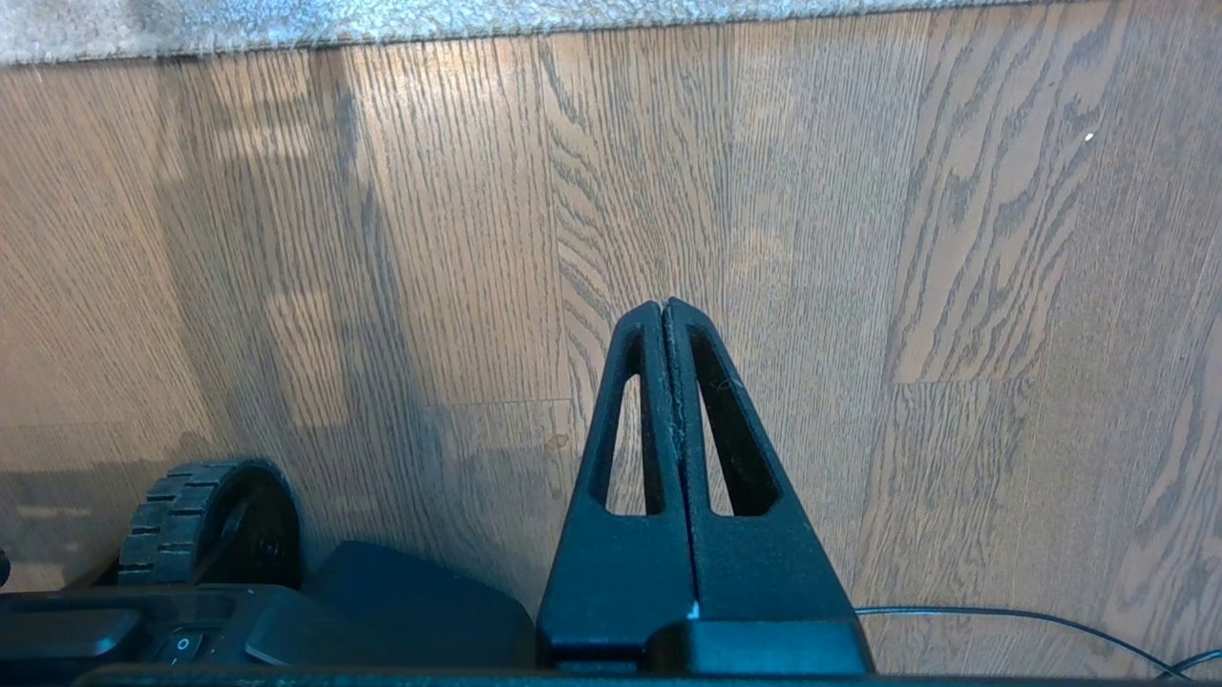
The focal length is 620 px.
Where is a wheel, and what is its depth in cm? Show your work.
Location: (214, 521)
Edges: (131, 521), (297, 523)
Apparent size = sqrt((297 - 131)**2 + (523 - 521)**2) = 166 px
Physical size ~ 12.6 cm
Depth = focal length * physical size / apparent size = 620 * 12.6 / 166 = 47.1 cm
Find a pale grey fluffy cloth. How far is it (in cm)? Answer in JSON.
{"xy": [52, 30], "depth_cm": 38.1}
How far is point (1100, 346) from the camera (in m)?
0.475
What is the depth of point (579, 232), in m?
0.440
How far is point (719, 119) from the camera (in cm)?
40.7
